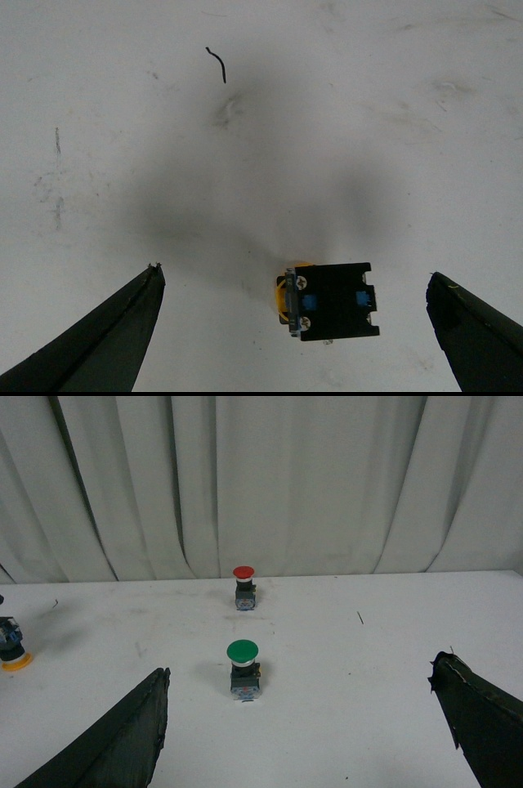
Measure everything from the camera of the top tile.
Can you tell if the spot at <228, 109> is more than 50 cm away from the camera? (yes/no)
No.
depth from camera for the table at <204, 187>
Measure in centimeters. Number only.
21.4
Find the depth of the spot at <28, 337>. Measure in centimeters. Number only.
18.6
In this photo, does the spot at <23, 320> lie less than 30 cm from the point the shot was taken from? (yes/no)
Yes.
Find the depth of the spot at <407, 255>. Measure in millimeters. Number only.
211
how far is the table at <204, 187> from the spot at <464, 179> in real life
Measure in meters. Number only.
0.181
